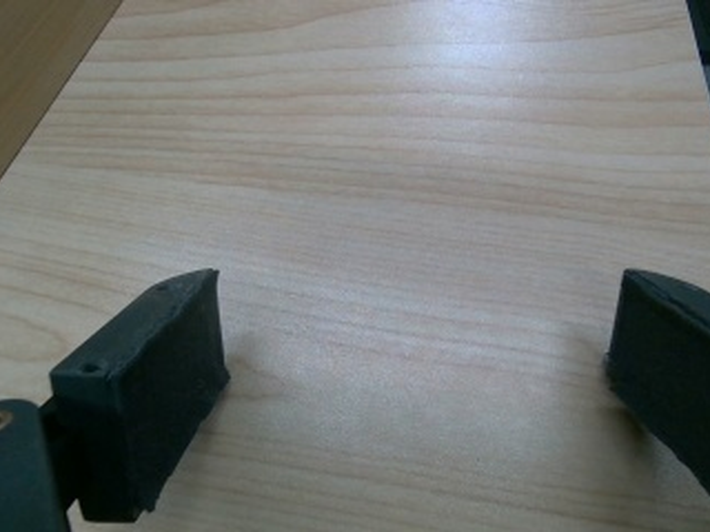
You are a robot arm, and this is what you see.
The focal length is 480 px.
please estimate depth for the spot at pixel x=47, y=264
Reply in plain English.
The spot at pixel x=47, y=264 appears at a camera distance of 118 millimetres.
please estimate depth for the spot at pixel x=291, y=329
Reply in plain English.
The spot at pixel x=291, y=329 appears at a camera distance of 107 millimetres.
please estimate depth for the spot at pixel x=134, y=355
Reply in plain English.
The spot at pixel x=134, y=355 appears at a camera distance of 64 millimetres.
